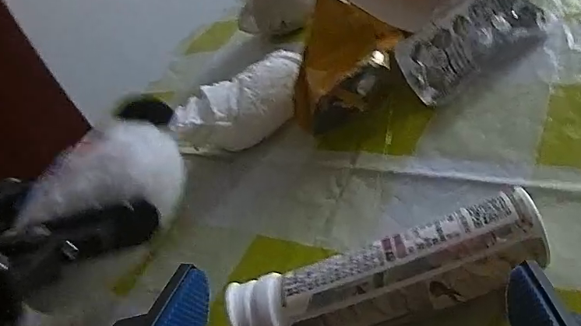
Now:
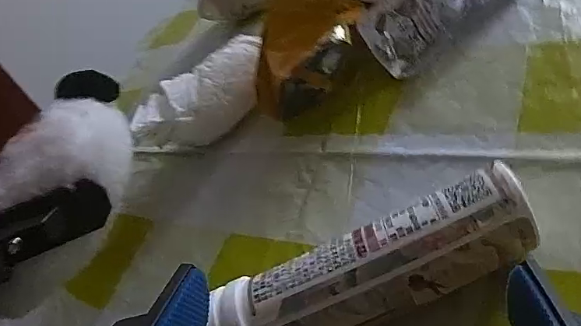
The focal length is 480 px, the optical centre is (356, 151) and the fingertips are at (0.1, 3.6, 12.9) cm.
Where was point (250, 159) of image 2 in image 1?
[282, 168]
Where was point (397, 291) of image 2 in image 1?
[418, 295]
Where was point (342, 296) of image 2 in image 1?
[368, 295]
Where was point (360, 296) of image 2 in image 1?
[385, 297]
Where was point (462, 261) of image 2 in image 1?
[479, 273]
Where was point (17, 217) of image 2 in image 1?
[73, 223]
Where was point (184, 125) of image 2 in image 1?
[221, 130]
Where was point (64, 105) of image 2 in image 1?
[125, 128]
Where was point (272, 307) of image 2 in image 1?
[302, 301]
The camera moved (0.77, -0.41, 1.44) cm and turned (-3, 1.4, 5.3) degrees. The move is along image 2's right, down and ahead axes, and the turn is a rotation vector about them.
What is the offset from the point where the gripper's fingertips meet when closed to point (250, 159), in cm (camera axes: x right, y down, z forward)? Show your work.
Match in image 1: (282, 168)
Lens distortion: small
Corrected for the turn = (282, 168) rotated by (3, -1.4, -5.3) degrees = (271, 150)
Shift in x = 271 - 250 = 21 px
Pixels from centre = 271 - 356 = -85 px
Depth = (focal length × move right - pixels from centre × move ahead) / shift = (480 × 0.77 - (-85) × 1.44) / 21 = (369.6 - (-122.4)) / 21 = 492 / 21 = 23.4 cm
Right of the camera = (x - centre x) × depth / focal length = (250 - 356) × 23.4 / 480 = -5.2 cm
Down from the camera = (y - centre y) × depth / focal length = (159 - 151) × 23.4 / 480 = 0.4 cm
From the fingertips = (right, down, depth) - fingertips = (-5.2, 0.4, 23.4) - (0.1, 3.6, 12.9) = (-5.3, -3.2, 10.5) cm
Is that point where the fingertips would close? no
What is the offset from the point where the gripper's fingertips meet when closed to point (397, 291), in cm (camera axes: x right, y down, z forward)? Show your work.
Match in image 1: (418, 295)
Lens distortion: small
Corrected for the turn = (418, 295) rotated by (3, -1.4, -5.3) degrees = (417, 262)
Shift in y = 262 - 291 = -29 px
Pixels from centre = 262 - 151 = 111 px
Depth = (focal length × move down - pixels from centre × move ahead) / shift = (480 × (-0.41) - 111 × 1.44) / (-29) = (-196.8 - 159.84) / (-29) = -356.64 / (-29) = 12.3 cm
Right of the camera = (x - centre x) × depth / focal length = (397 - 356) × 12.3 / 480 = 1.1 cm
Down from the camera = (y - centre y) × depth / focal length = (291 - 151) × 12.3 / 480 = 3.6 cm
From the fingertips = (right, down, depth) - fingertips = (1.1, 3.6, 12.3) - (0.1, 3.6, 12.9) = (1.0, 0.0, -0.6) cm
Is that point where the fingertips would close? yes
